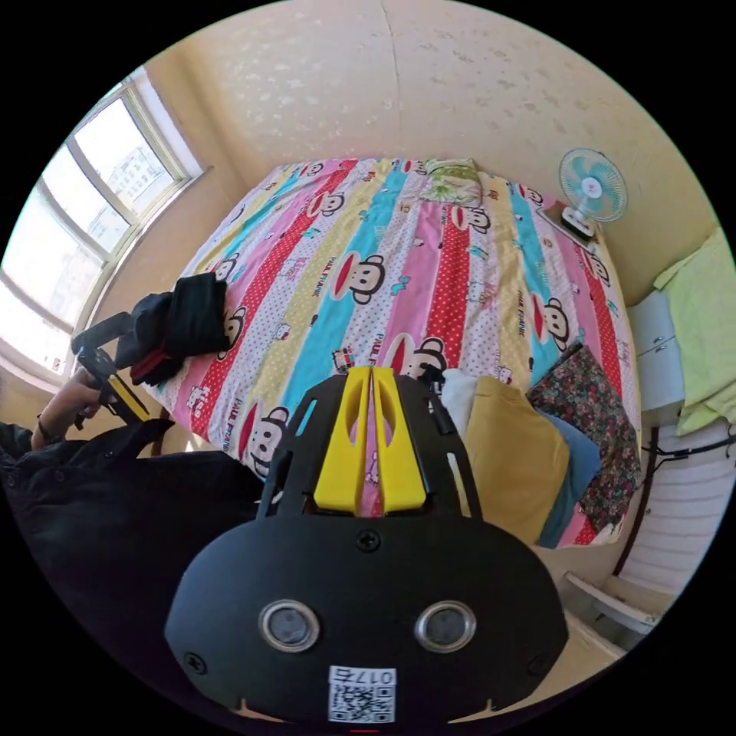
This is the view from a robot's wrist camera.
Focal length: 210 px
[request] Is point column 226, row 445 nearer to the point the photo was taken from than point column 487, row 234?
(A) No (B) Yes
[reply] B
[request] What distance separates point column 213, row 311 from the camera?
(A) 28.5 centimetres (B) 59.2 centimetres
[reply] B
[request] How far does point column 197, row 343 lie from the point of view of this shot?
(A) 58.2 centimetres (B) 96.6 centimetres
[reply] A
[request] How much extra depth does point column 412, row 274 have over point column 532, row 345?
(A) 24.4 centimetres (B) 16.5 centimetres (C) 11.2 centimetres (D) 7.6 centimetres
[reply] C
